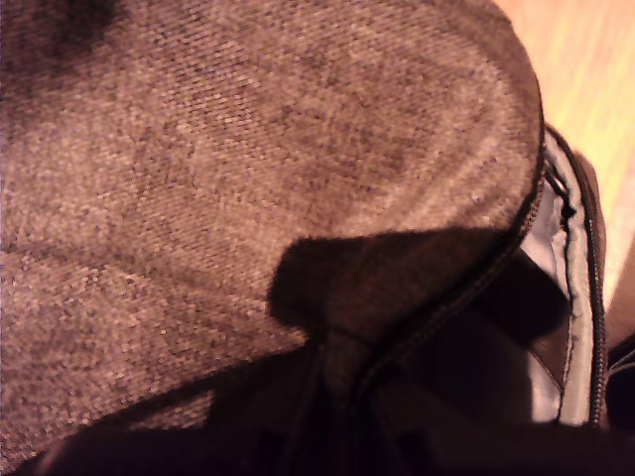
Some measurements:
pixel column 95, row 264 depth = 12.0 centimeters
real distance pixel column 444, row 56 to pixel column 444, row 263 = 6.2 centimeters
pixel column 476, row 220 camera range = 11.8 centimeters
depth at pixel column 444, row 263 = 11.2 centimeters
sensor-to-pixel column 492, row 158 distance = 12.6 centimeters
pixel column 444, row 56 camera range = 13.0 centimeters
